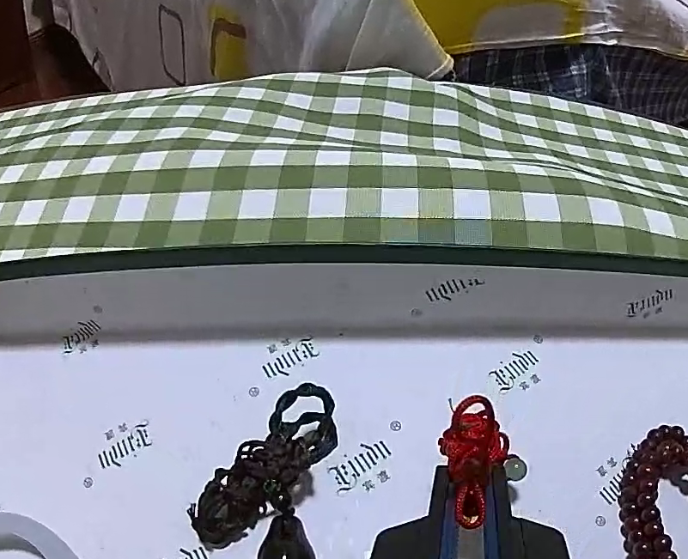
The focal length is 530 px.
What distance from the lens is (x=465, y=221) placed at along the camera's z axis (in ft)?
0.66

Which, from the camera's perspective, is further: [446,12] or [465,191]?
[446,12]

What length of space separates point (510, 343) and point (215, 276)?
96 mm

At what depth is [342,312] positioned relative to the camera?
0.17 meters

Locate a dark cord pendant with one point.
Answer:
[266,476]

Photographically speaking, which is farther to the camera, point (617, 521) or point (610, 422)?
point (610, 422)

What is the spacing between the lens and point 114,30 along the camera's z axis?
0.85 meters

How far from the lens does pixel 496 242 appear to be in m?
0.20

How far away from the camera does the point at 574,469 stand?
5.32 inches

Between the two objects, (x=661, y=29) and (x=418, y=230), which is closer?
(x=418, y=230)

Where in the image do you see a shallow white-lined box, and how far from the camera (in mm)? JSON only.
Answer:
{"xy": [385, 306], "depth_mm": 164}

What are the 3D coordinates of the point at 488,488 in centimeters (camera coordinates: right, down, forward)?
(3.0, 4.5, 10.4)

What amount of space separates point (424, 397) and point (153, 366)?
0.09 metres

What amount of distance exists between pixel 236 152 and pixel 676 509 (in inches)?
8.76

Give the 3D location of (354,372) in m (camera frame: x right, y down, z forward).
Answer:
(0.003, 0.028, 0.160)

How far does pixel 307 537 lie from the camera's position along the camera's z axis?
0.12 metres

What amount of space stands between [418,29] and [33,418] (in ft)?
1.04

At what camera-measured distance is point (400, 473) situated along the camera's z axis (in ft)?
0.45

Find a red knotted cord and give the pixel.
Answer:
[469,460]

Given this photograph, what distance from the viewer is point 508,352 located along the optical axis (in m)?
0.16
